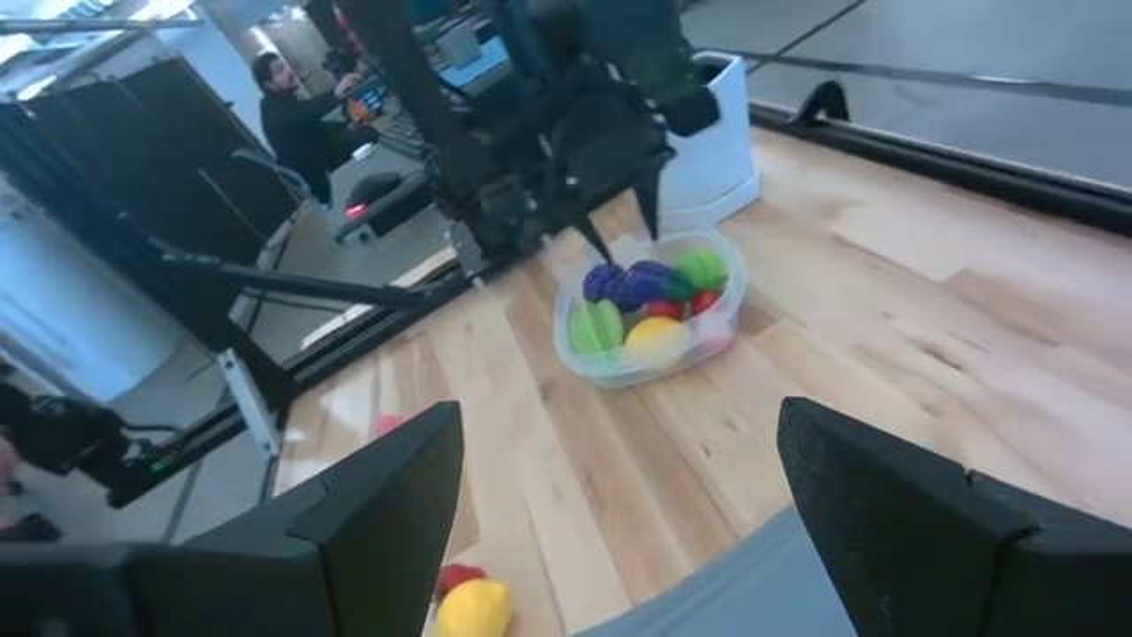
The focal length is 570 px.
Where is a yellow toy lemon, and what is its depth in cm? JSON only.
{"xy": [473, 613], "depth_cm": 35.3}
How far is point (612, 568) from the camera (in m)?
0.373
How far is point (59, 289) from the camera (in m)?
3.359
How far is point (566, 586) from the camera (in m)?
0.379
